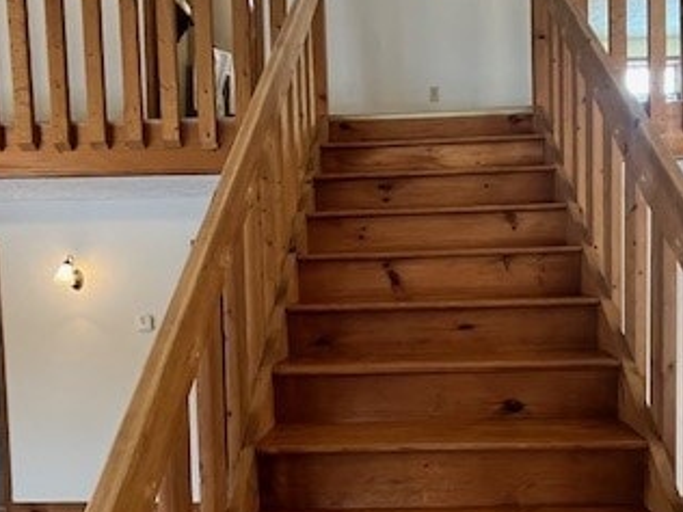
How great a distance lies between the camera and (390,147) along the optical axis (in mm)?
3132

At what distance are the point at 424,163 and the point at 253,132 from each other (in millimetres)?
1356

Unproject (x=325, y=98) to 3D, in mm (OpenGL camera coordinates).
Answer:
(-66, 820, -3426)

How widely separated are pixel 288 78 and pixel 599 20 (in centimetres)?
351

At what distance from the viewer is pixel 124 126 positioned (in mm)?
3160

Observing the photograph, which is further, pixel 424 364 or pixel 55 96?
pixel 55 96

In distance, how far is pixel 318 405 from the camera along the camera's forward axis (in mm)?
2033

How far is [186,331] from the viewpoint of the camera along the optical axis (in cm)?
135

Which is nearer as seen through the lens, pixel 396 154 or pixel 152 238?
pixel 396 154

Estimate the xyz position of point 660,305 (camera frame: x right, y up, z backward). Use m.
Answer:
(0.88, -0.14, -1.67)

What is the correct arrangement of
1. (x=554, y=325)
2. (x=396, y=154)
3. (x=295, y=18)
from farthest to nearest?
(x=396, y=154), (x=295, y=18), (x=554, y=325)

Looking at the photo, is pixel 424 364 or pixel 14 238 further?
pixel 14 238

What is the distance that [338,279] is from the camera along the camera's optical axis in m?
2.48

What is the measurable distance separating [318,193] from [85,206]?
2.33 metres

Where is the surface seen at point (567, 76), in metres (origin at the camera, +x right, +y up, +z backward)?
(0.99, 0.77, -2.72)

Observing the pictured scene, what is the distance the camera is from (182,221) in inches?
179

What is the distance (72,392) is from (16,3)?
8.72 ft

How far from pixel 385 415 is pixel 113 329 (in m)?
3.14

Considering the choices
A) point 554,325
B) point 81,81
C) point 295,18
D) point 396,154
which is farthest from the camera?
point 81,81

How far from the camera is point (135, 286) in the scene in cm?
461

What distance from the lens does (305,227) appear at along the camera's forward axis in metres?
2.68

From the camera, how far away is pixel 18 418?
4717mm

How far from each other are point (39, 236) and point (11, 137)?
1.61 meters
